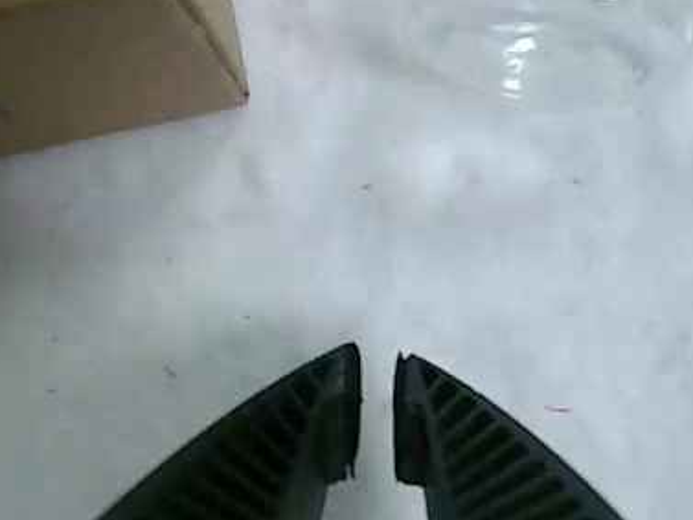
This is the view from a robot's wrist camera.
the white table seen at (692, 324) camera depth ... 18.4 cm.
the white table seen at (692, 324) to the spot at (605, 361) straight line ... 2.2 cm.
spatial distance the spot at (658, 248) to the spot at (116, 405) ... 12.8 cm.
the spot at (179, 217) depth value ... 19.3 cm.
